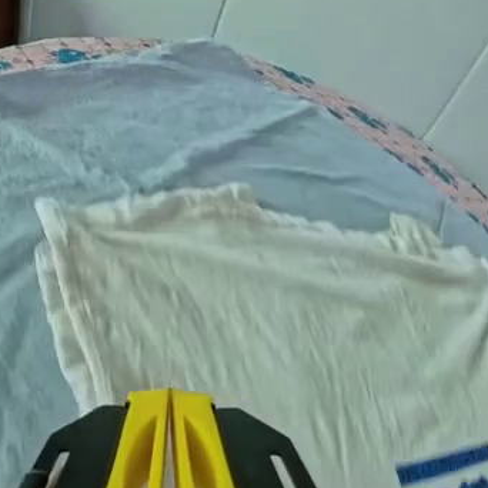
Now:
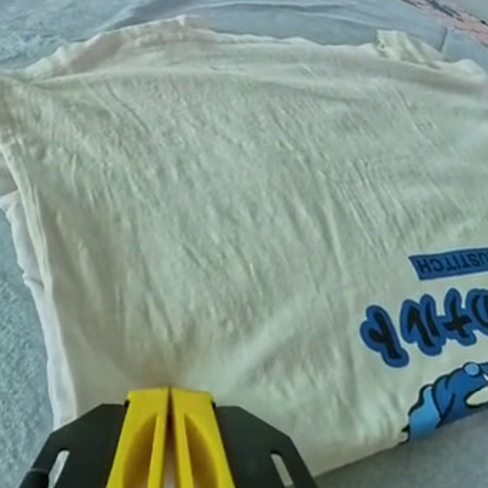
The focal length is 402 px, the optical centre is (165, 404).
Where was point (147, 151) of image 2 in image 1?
[202, 346]
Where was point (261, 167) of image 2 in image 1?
[294, 379]
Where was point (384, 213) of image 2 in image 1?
[381, 426]
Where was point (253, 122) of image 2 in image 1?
[289, 326]
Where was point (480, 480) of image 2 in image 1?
out of view
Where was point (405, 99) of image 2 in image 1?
[407, 298]
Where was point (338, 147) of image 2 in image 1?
[353, 358]
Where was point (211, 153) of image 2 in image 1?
[255, 358]
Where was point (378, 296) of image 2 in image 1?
out of view
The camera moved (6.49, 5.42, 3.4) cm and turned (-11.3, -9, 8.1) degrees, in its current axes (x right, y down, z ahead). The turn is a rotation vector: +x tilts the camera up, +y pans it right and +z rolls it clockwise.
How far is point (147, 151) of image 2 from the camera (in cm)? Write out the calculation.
Same point in image 1: (202, 346)
Lens distortion: too large to triangulate
Depth by eye ≈ 20.8 cm
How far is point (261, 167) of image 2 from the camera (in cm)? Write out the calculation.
Same point in image 1: (294, 379)
Lens distortion: too large to triangulate
Depth by eye ≈ 20.6 cm
